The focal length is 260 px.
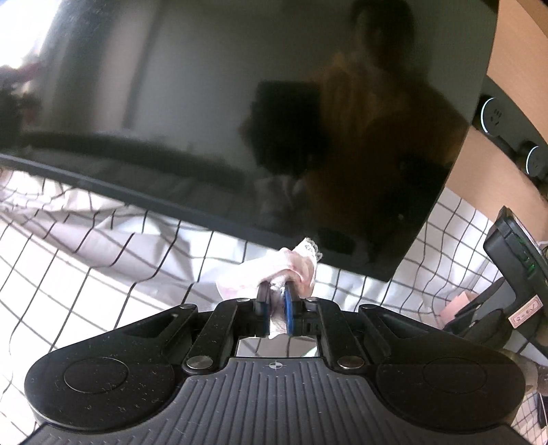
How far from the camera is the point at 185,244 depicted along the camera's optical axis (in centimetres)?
31.3

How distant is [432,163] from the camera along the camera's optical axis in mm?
210

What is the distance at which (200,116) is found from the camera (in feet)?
0.68

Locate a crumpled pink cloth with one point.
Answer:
[274,267]

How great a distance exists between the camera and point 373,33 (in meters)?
0.16

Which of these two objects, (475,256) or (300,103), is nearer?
(300,103)

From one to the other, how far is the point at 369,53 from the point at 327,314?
20.4 centimetres

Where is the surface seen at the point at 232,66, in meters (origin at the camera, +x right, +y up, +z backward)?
(-0.038, 0.134, -0.185)

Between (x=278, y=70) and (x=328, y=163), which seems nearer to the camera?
(x=278, y=70)

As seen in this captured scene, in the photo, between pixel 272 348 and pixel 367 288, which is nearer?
pixel 272 348

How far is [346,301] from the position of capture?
33.4 cm

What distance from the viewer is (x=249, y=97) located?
7.78 inches

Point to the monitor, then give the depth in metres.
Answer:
(239, 120), 0.208 metres

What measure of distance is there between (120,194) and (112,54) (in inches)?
6.05

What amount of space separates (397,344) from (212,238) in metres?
0.28

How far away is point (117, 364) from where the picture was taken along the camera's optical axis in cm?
5.2

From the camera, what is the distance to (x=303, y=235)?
257 millimetres

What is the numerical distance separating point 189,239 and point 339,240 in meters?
0.19

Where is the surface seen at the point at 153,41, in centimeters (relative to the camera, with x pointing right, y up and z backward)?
(-11.3, 16.9, -17.0)
